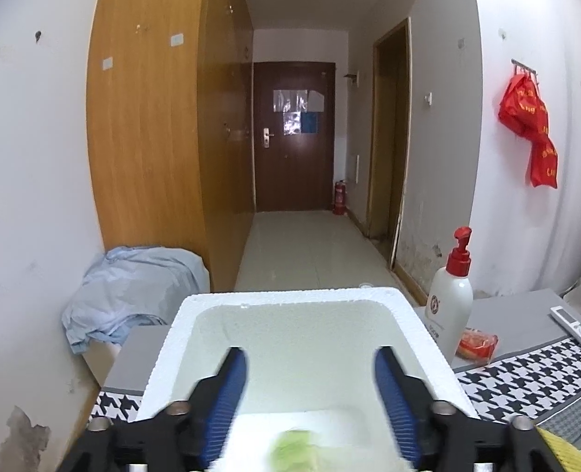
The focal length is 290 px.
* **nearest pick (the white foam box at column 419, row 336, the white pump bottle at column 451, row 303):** white foam box
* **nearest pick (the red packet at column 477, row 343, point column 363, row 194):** red packet at column 477, row 343
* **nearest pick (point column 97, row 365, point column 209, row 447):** point column 209, row 447
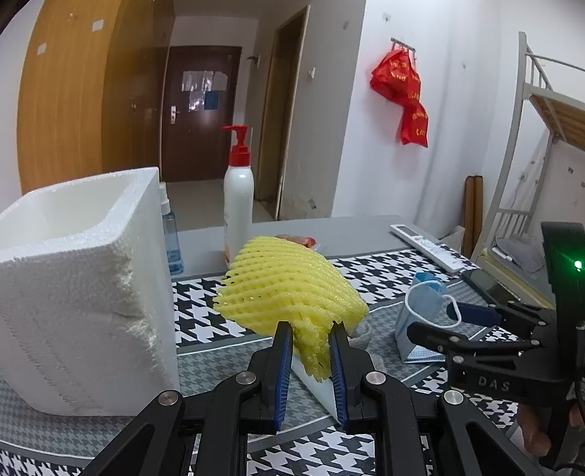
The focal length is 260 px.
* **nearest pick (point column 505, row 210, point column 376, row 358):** point column 376, row 358
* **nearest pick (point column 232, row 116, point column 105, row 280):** point column 105, row 280
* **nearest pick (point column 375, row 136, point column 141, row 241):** point column 141, row 241
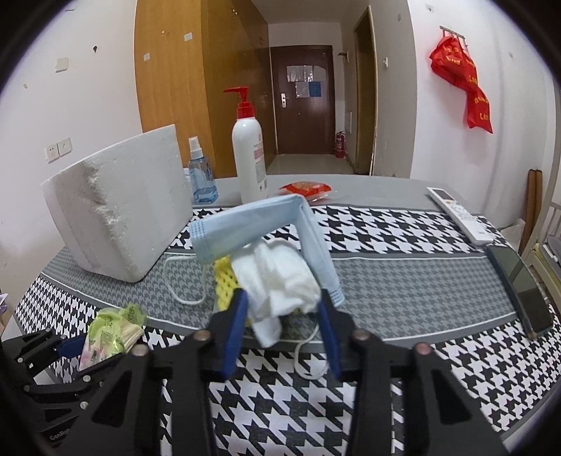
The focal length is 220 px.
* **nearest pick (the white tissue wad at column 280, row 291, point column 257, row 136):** white tissue wad at column 280, row 291
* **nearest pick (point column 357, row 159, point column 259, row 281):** point column 259, row 281
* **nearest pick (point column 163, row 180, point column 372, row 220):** point column 163, row 180
